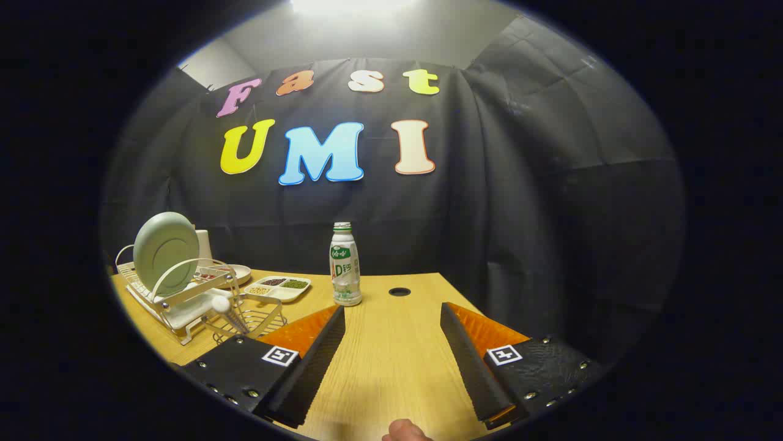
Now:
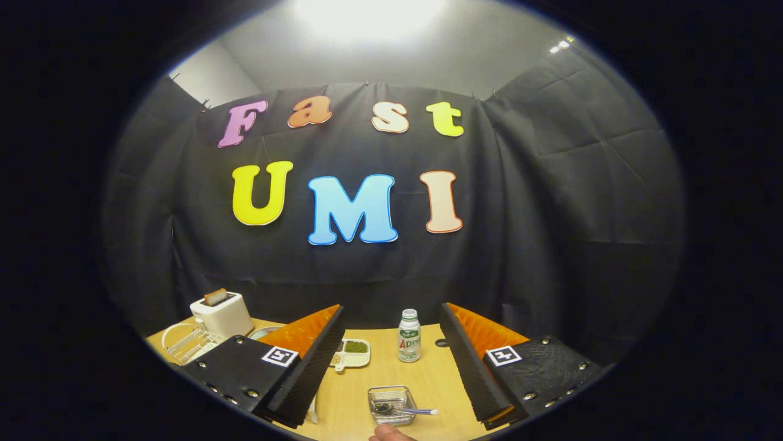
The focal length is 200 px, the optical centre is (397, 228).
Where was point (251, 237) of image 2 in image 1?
[231, 185]
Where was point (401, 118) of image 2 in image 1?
[377, 81]
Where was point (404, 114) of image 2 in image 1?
[380, 78]
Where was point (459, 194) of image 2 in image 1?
[432, 140]
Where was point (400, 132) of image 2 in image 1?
[375, 91]
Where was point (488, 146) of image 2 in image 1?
[465, 102]
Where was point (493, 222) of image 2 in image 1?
[470, 167]
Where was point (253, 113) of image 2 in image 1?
[248, 88]
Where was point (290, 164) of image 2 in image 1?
[272, 121]
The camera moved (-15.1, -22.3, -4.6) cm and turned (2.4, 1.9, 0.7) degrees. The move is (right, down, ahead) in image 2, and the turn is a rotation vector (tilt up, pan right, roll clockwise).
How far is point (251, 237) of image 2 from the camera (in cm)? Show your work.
Same point in image 1: (231, 185)
Lens distortion: too large to triangulate
Depth: about 67.0 cm
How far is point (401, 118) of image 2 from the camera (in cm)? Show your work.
Same point in image 1: (377, 81)
Lens distortion: too large to triangulate
Depth: about 80.4 cm
